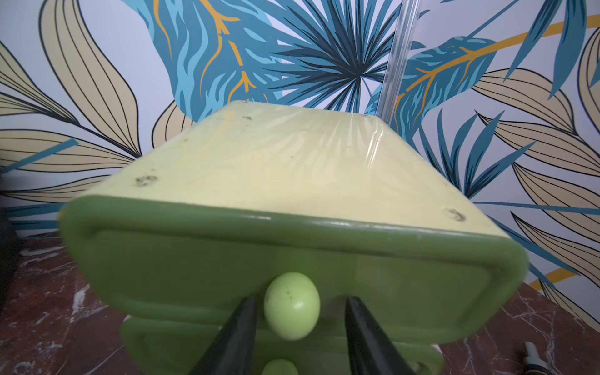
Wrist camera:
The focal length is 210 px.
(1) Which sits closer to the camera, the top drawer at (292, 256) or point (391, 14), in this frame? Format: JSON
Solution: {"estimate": "top drawer at (292, 256)"}
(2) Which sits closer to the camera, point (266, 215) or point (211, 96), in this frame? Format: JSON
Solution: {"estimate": "point (266, 215)"}
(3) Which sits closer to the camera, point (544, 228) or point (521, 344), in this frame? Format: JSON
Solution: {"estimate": "point (521, 344)"}
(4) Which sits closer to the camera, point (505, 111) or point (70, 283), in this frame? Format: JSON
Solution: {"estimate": "point (70, 283)"}
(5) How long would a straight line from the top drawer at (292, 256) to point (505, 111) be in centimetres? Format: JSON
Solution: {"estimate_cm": 53.0}
